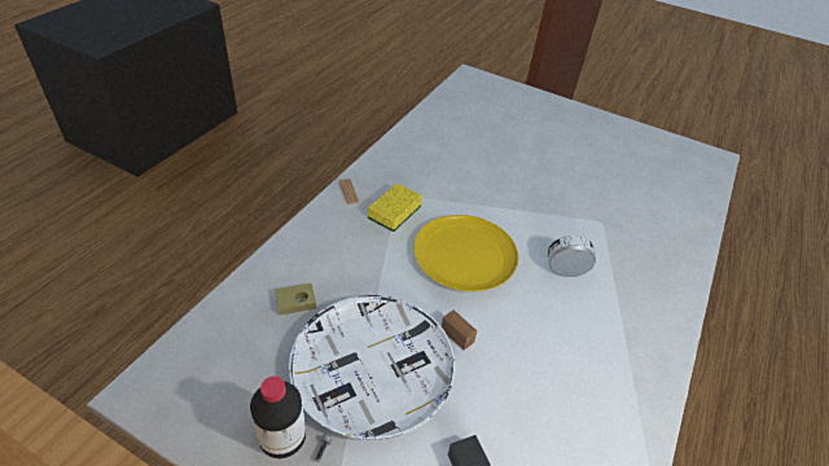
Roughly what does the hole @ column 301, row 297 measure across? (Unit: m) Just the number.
0.02
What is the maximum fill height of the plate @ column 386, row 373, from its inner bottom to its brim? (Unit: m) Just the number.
0.02
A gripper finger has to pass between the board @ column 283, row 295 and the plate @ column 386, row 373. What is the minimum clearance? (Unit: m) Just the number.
0.03
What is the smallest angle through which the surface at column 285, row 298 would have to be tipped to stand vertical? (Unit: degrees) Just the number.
90
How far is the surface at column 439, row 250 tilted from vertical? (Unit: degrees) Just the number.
90
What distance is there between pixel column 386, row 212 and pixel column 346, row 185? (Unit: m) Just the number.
0.14
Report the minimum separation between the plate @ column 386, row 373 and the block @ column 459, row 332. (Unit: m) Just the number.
0.01
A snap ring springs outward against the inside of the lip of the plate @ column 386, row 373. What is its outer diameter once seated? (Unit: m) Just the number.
0.25
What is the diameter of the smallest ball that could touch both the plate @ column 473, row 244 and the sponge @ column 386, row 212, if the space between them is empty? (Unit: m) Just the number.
0.05
